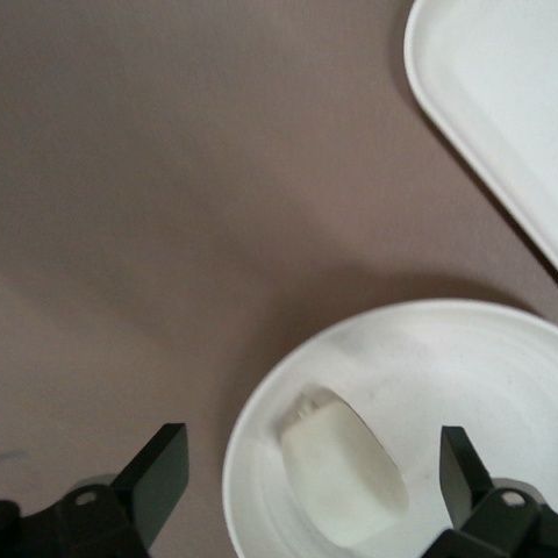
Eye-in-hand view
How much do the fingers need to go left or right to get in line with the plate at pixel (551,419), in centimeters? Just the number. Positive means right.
11.2
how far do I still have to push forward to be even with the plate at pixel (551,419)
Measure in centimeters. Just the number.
5.3
